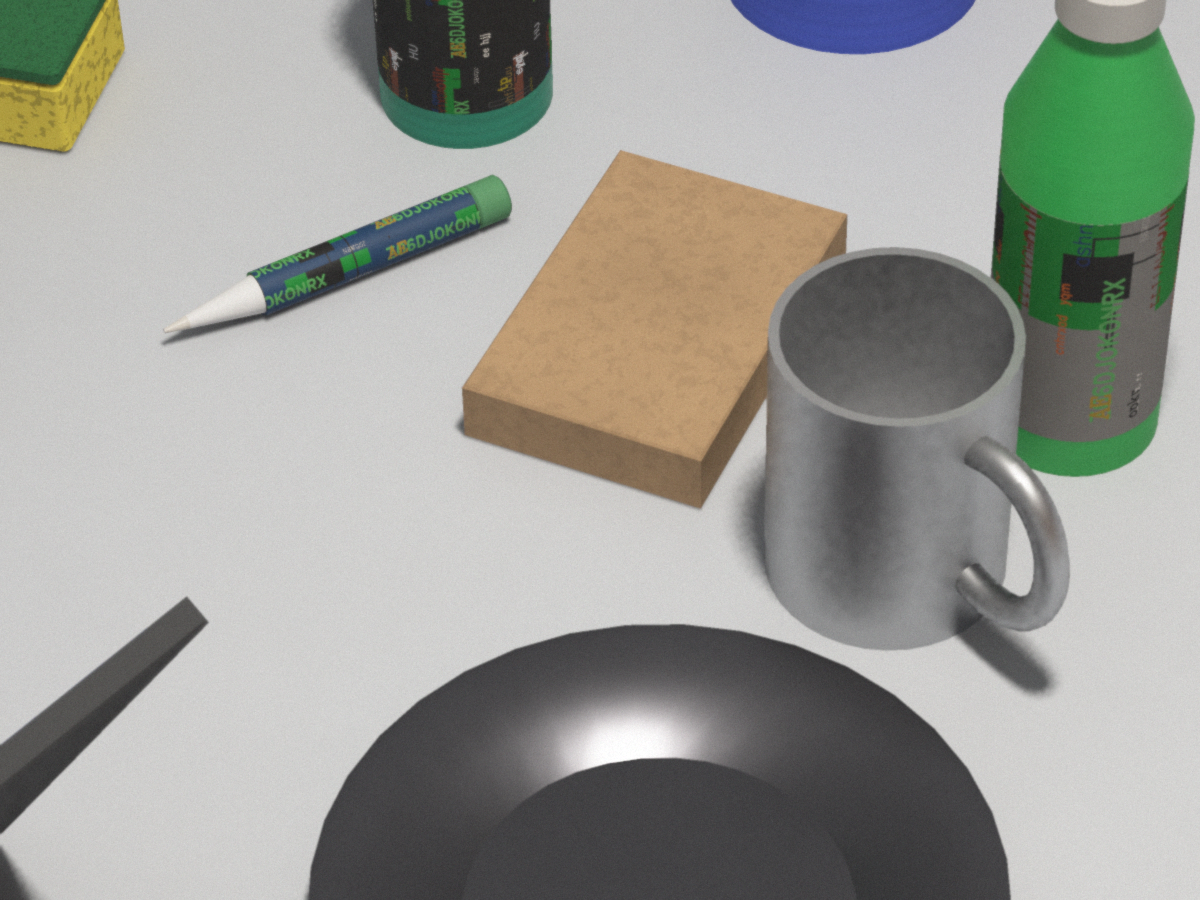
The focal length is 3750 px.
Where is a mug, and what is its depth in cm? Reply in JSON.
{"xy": [901, 488], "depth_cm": 102.3}
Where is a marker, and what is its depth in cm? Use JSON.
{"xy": [356, 253], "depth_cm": 117.3}
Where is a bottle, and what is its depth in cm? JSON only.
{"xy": [1093, 231], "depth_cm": 104.6}
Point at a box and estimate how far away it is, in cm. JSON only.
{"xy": [649, 328], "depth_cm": 113.3}
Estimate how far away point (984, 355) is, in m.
1.06
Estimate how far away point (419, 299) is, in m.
1.18
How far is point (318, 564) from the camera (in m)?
1.10
